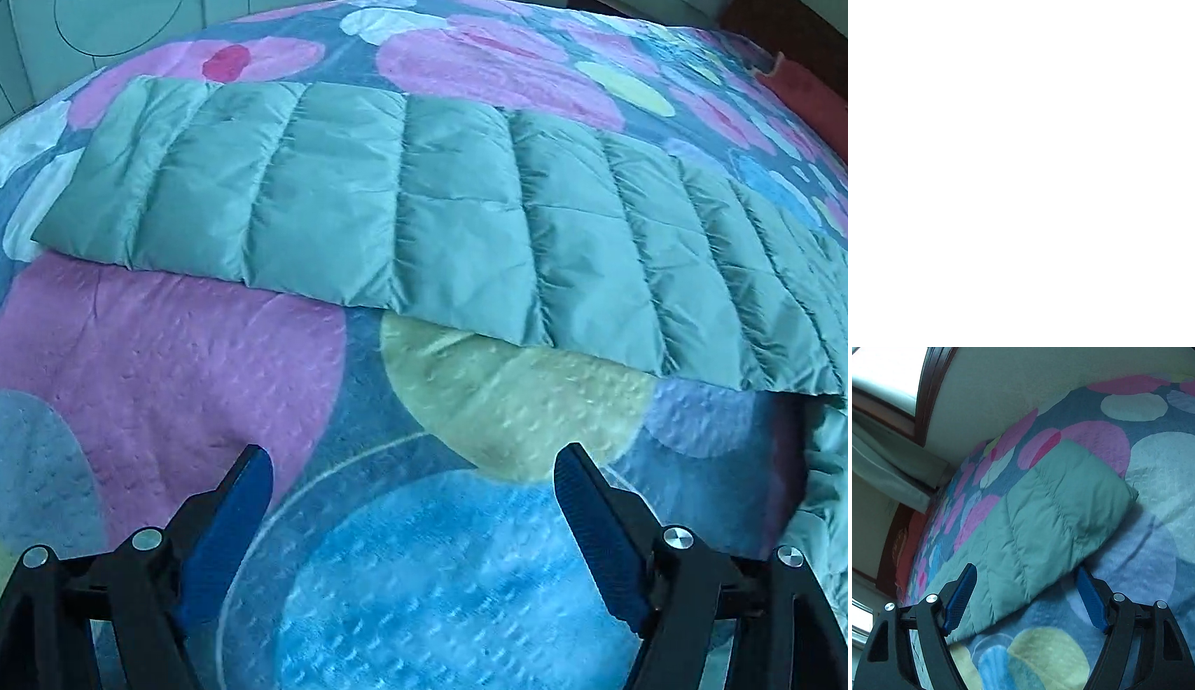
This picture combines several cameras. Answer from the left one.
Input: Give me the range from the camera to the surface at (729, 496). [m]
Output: 0.133 m
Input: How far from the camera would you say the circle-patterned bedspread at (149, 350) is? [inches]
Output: 4.8 in
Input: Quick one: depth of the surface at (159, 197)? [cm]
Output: 13.9 cm
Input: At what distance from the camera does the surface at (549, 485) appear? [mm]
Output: 126 mm
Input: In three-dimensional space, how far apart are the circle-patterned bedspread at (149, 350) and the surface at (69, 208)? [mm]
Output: 83 mm
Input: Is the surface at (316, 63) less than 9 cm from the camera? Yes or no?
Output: no
